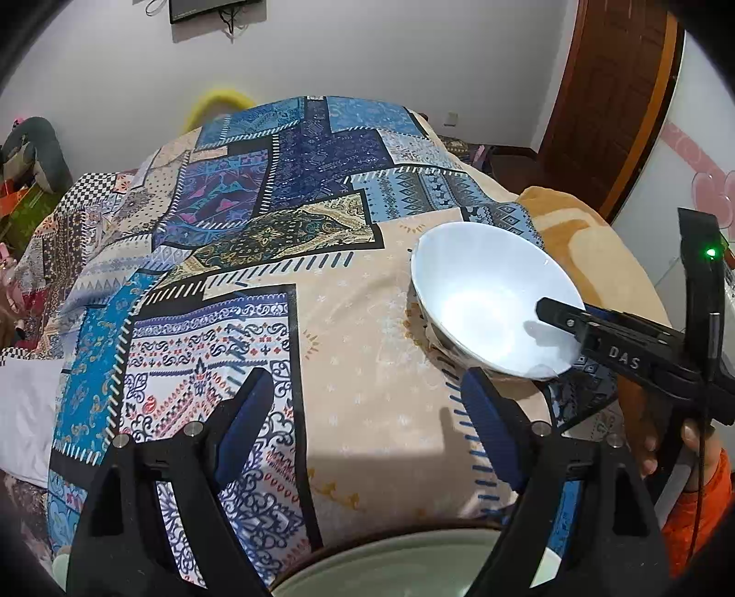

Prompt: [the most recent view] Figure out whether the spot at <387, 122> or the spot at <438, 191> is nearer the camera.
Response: The spot at <438, 191>.

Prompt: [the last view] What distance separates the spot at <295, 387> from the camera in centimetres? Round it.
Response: About 18 centimetres.

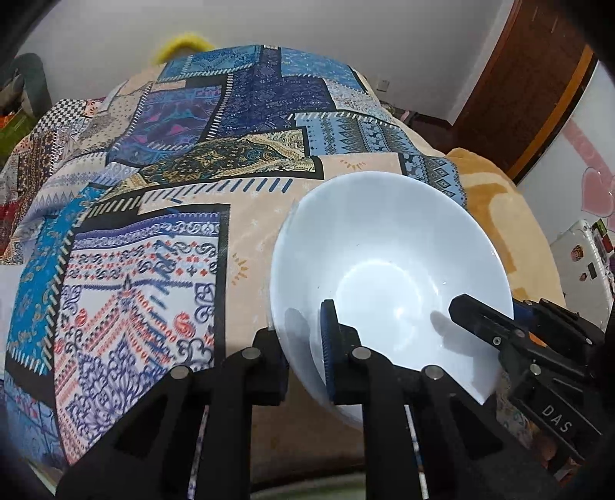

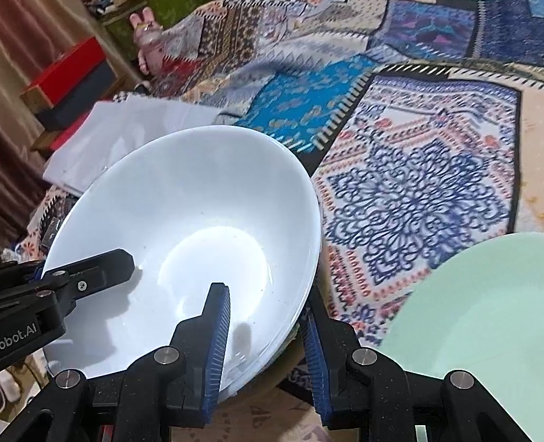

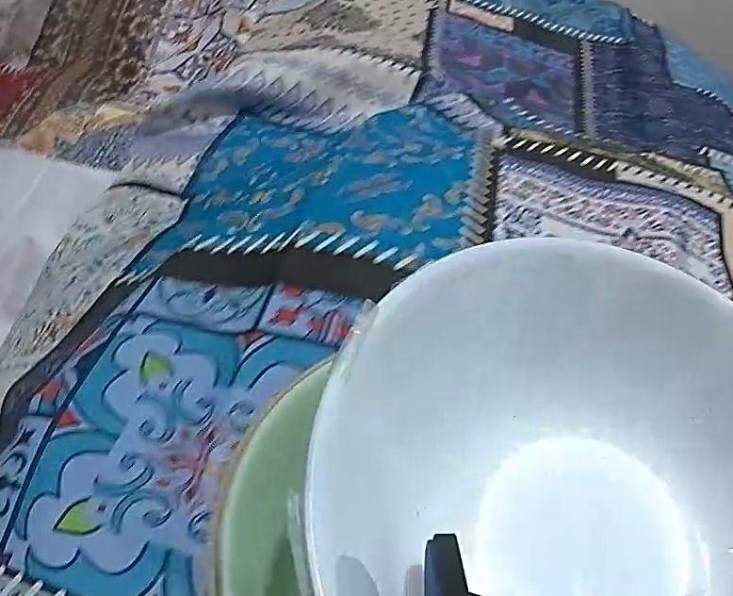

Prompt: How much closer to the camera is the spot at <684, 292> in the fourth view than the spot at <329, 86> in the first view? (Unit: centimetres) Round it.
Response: 93 centimetres.

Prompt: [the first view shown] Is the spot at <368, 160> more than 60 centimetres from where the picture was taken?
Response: No.

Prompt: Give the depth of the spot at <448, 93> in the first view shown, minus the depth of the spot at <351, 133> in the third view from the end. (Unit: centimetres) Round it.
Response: 95 centimetres.

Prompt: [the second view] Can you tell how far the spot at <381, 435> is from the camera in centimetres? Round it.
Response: About 4 centimetres.

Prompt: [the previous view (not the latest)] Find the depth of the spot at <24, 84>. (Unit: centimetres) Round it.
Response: About 110 centimetres.

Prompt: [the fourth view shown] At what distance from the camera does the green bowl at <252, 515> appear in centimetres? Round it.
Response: About 14 centimetres.

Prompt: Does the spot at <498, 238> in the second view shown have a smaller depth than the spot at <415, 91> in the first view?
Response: Yes.

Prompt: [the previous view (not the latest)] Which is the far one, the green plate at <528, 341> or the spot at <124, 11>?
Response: The spot at <124, 11>.

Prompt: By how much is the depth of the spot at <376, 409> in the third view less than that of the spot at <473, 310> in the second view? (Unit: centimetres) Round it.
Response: 4 centimetres.

